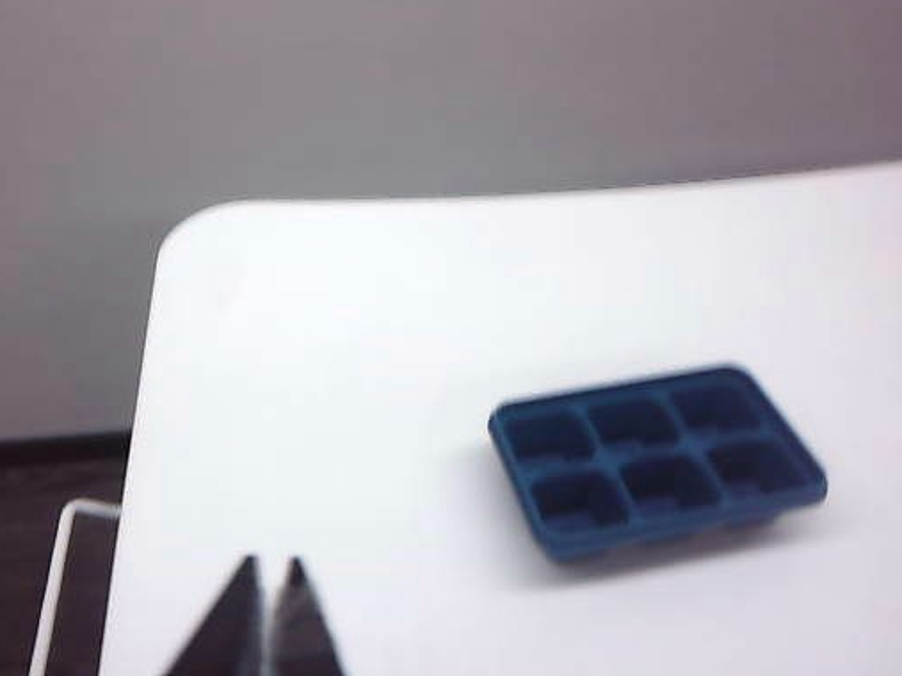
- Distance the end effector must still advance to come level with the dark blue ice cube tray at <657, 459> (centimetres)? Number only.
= 16.5
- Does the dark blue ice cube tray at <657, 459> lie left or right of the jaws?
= right
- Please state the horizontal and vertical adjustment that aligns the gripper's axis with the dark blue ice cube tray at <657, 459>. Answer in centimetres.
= 12.4 to the right, 13.7 down
